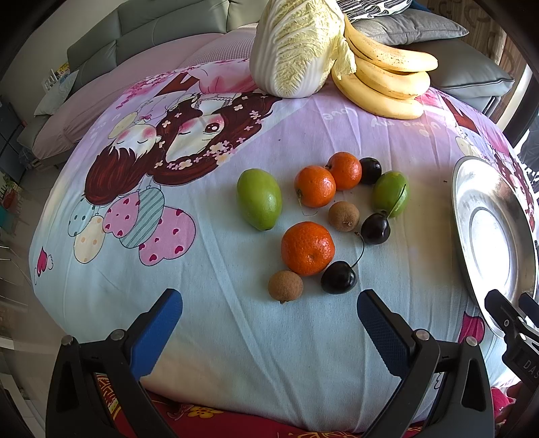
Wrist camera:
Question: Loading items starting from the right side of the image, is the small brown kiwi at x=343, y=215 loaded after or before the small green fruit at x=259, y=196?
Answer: Before.

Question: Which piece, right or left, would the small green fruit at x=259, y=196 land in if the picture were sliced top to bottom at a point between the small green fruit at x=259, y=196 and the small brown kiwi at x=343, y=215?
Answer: Left.

